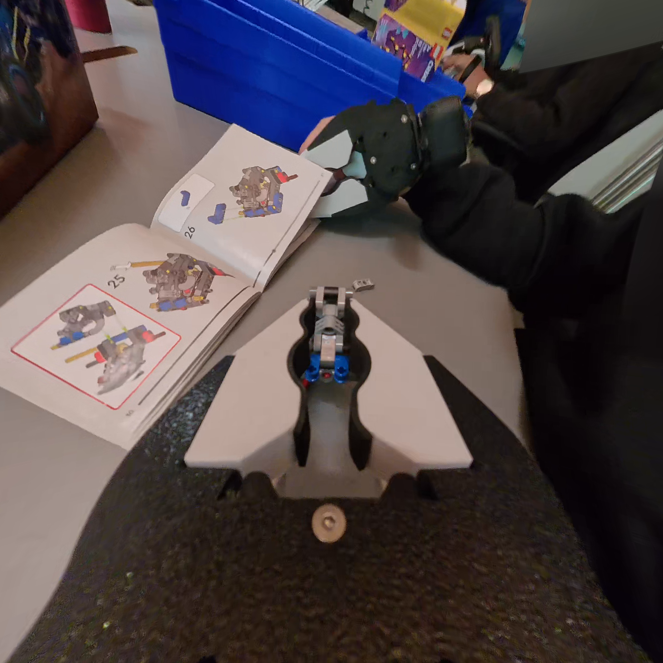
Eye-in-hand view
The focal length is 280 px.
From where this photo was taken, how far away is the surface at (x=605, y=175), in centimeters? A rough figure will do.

293 centimeters

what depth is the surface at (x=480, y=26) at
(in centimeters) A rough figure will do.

155 centimeters

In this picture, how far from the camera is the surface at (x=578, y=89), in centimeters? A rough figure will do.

74 centimeters

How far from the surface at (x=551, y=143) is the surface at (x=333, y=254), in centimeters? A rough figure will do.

93 centimeters

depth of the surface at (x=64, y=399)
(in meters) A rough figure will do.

0.15 meters

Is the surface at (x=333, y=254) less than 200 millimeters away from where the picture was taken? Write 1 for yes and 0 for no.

0

